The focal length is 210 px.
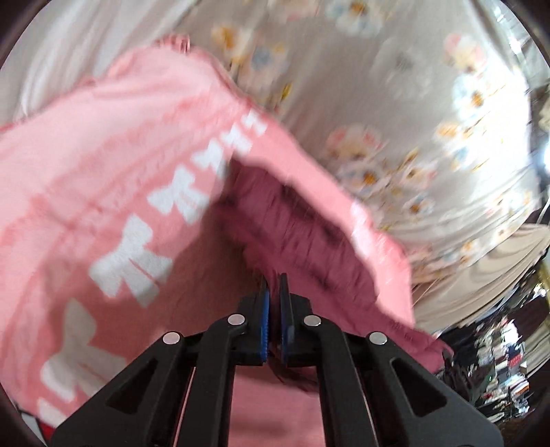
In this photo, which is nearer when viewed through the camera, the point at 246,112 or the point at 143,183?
the point at 143,183

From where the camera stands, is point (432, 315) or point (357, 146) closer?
point (357, 146)

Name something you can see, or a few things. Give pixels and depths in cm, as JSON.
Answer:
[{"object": "large pink garment", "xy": [113, 165], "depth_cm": 28.4}]

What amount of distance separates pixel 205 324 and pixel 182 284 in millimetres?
68

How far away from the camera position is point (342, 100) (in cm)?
57.5

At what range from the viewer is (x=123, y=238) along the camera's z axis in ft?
0.835

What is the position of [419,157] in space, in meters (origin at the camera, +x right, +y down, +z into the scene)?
(0.553, -0.251, 0.642)

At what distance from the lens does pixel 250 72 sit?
0.569m

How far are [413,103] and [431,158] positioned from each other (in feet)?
0.815

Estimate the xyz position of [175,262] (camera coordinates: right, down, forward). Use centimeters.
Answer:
(-15.0, 6.1, 29.4)

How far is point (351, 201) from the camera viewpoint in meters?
0.873

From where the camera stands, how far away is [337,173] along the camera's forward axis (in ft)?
2.690

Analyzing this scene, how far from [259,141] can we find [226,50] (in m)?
0.348

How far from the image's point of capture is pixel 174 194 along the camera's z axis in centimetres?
33.5

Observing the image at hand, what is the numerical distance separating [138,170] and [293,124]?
564 mm

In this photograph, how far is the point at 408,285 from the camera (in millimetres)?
936

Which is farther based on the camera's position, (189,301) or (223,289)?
(223,289)

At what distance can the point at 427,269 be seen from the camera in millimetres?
961
